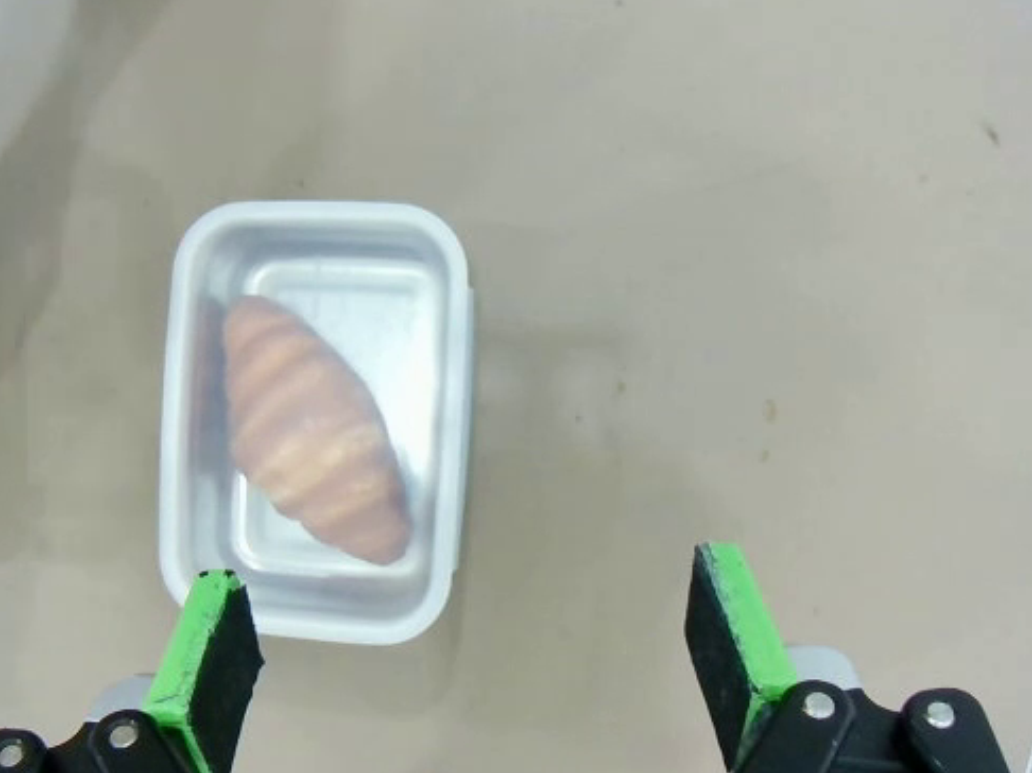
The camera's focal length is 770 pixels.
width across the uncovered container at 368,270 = 14.6 cm
